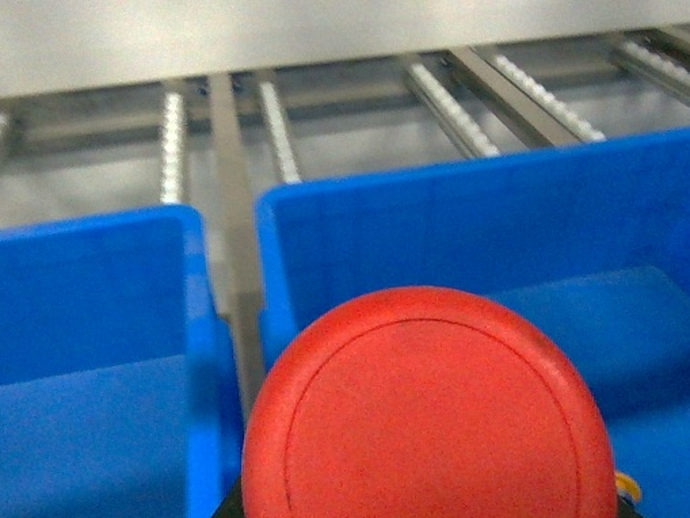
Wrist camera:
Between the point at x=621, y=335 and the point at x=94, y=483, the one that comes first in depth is the point at x=94, y=483.
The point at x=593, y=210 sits 20 inches from the camera.
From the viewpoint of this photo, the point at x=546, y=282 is 22 inches away.
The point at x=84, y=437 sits 17 inches from the camera.
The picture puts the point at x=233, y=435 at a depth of 11 inches.
